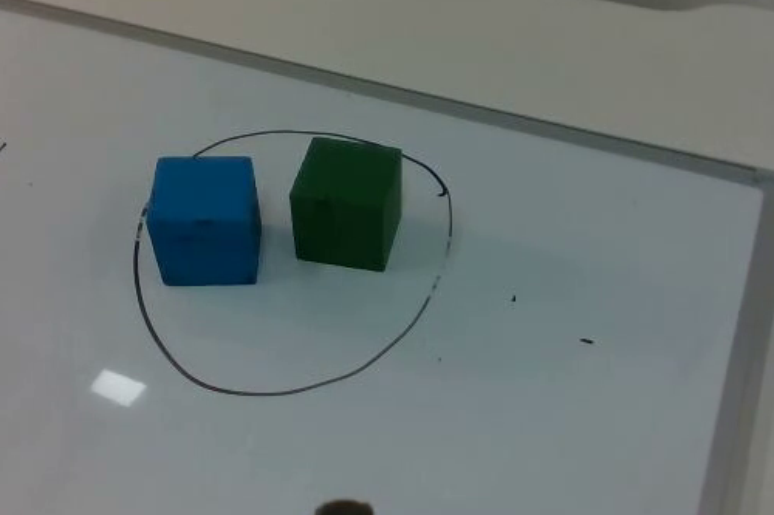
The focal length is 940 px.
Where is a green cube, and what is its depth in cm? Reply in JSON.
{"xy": [347, 203], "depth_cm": 47.3}
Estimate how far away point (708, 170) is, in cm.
56.4
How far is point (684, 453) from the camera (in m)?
0.433
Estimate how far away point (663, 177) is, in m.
0.561
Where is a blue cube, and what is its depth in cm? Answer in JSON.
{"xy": [206, 221], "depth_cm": 46.4}
